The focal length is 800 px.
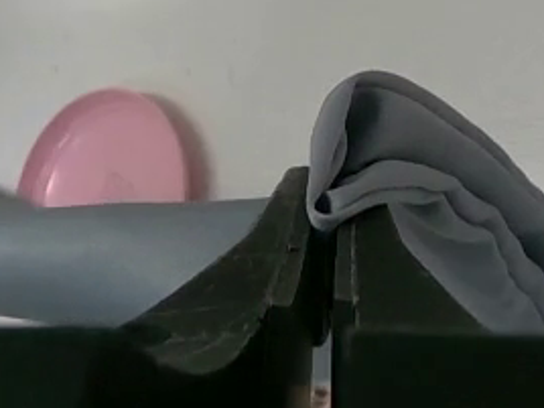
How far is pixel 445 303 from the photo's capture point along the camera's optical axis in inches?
3.41

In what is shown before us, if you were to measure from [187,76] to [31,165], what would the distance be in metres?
0.174

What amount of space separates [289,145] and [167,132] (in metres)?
0.119

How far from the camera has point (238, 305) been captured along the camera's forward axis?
8.8 cm

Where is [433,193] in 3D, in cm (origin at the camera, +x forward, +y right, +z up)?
(13.1, 2.7, 0.2)

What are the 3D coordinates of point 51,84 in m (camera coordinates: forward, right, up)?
(0.796, -0.213, 0.118)

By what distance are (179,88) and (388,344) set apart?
681 millimetres

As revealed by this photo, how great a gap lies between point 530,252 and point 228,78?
538 millimetres

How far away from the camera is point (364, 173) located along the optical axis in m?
0.128

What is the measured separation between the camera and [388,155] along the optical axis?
0.436 ft

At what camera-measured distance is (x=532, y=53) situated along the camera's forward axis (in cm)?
52.4

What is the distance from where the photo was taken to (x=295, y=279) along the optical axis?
0.096 metres

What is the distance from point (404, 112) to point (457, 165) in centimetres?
1.5

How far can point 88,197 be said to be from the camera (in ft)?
2.435

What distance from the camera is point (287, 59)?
0.641 m

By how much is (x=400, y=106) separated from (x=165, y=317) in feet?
0.211

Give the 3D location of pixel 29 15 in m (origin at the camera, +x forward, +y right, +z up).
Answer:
(0.830, -0.248, 0.194)

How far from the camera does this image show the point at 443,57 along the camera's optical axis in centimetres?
56.2
